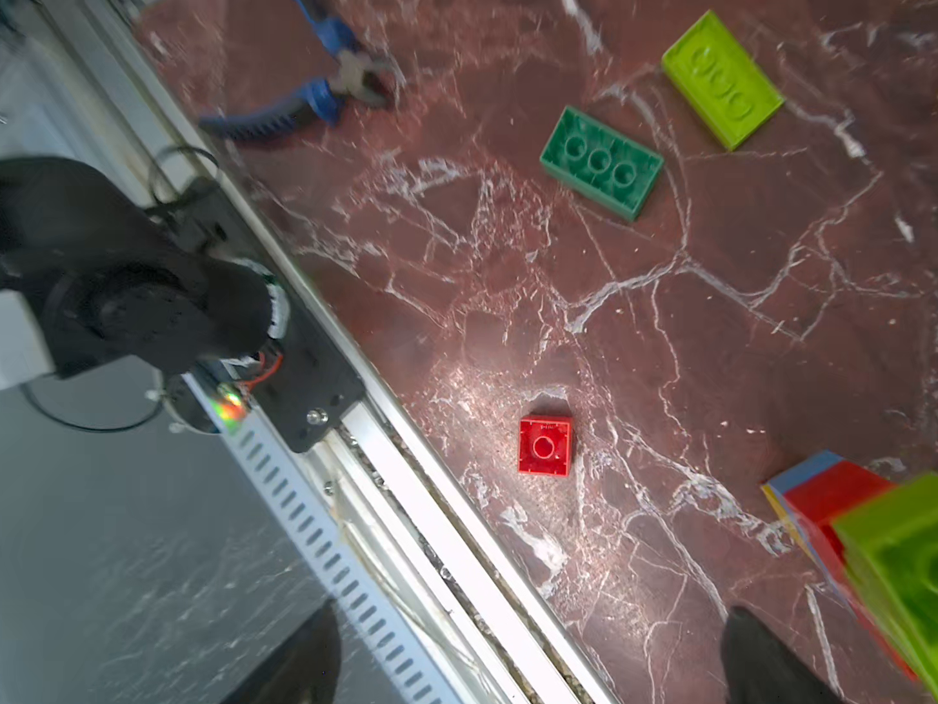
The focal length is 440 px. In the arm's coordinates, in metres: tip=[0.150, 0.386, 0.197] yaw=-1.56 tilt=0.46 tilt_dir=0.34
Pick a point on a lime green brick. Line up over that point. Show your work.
Lime green brick: at (713, 71)
Spot straight below the gripper: (578, 454)
Gap right in the picture ≈ 0.074 m
Gap up in the picture ≈ 0.208 m
Picture right, in the arm's axes = (cos(yaw), sin(yaw)) = (cos(-1.56), sin(-1.56)) = (0.011, -1.000)
Picture up, in the arm's axes = (-sin(yaw), cos(yaw)) = (1.000, 0.011)
Move = gap right × picture right + gap up × picture up = 0.074 × (0.011, -1.000) + 0.208 × (1.000, 0.011) = (0.209, -0.072) m
New position = tip + move = (0.150, 0.386) + (0.209, -0.072) = (0.359, 0.314) m
Length of the move = √(0.209² + (-0.072)²) = 0.221 m
Lined up already (within 0.02 m)? 0.221 ≥ 0.02, so no
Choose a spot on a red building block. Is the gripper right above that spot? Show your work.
Red building block: at (545, 455)
Spot straight below the gripper: (578, 454)
Gap right in the picture ≈ -0.019 m
Gap up in the picture ≈ 0.002 m
Picture right, in the arm's axes = (cos(yaw), sin(yaw)) = (cos(-1.56), sin(-1.56)) = (0.011, -1.000)
Picture up, in the arm's axes = (-sin(yaw), cos(yaw)) = (1.000, 0.011)
Move = gap right × picture right + gap up × picture up = -0.019 × (0.011, -1.000) + 0.002 × (1.000, 0.011) = (0.002, 0.019) m
New position = tip + move = (0.150, 0.386) + (0.002, 0.019) = (0.152, 0.405) m
Length of the move = √(0.002² + 0.019²) = 0.019 m
Lined up (within 0.02 m)? 0.019 < 0.02, so yes
